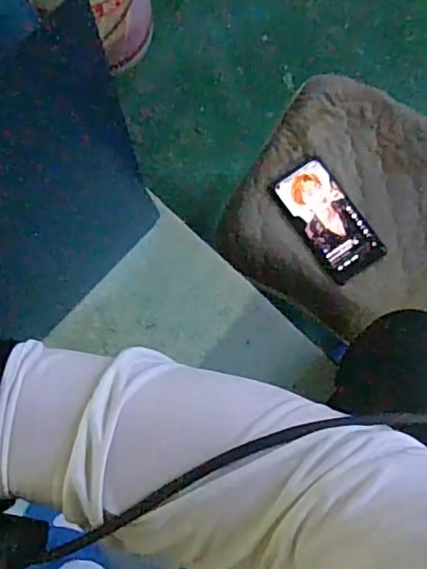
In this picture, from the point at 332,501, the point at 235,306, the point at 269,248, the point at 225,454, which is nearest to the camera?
the point at 332,501

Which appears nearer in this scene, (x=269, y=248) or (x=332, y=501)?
(x=332, y=501)

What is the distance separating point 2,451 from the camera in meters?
0.241

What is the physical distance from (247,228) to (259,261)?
0.154 ft

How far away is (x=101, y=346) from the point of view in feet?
2.336

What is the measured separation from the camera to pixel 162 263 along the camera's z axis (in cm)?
73.1

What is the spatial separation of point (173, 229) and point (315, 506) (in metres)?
0.545

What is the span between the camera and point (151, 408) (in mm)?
244

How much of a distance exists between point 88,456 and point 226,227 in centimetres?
59.9

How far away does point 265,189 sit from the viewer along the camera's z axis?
2.684 ft

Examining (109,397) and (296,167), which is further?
(296,167)

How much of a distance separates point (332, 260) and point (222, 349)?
0.194 meters

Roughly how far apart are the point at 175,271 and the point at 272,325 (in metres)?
0.135

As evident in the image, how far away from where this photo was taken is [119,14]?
1154 mm

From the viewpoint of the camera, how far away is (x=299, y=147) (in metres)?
0.827

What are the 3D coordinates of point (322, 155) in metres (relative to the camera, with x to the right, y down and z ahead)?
(0.149, -0.174, 0.826)

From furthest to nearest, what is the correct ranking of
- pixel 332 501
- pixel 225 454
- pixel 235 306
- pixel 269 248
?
pixel 269 248 > pixel 235 306 > pixel 225 454 > pixel 332 501

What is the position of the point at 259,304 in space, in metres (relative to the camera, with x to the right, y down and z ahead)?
(0.055, 0.024, 0.712)

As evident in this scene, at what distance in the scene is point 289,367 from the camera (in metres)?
0.695

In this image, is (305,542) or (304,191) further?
(304,191)

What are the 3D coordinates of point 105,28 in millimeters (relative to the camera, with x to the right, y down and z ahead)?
(-193, -459, 1139)

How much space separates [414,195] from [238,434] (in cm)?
66.5

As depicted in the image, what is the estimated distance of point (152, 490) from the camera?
23.7 cm
